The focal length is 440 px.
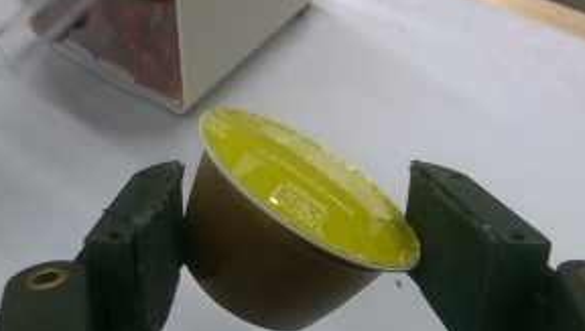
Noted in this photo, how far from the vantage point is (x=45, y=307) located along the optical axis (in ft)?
0.186

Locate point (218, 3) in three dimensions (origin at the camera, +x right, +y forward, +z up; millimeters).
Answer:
(-34, 201, 75)

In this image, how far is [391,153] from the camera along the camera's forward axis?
9.40 inches

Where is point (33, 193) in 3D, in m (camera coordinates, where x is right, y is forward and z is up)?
(-0.121, 0.196, -0.013)

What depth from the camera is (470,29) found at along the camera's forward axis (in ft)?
1.032

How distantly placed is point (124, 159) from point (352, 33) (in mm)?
170

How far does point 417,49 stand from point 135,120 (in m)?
0.184

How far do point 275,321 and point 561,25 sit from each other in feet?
1.228

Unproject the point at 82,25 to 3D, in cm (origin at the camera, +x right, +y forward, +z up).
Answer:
(-10.1, 20.3, 6.7)

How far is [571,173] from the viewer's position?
248mm

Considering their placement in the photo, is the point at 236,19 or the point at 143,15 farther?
the point at 236,19

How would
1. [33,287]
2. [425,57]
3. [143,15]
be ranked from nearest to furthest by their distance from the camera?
[33,287]
[143,15]
[425,57]

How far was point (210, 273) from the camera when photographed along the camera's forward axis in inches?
3.44

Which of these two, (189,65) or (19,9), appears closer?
(19,9)

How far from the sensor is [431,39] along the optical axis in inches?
11.88

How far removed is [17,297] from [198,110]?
0.187 metres

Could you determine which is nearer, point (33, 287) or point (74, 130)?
point (33, 287)

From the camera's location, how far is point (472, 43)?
30.5 centimetres

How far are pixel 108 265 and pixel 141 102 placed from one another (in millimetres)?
185

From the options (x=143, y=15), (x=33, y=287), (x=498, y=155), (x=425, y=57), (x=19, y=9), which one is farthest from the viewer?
(x=425, y=57)

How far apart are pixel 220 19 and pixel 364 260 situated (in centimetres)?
16.4

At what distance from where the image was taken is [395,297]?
7.56 inches

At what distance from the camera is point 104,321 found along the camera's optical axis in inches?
2.72
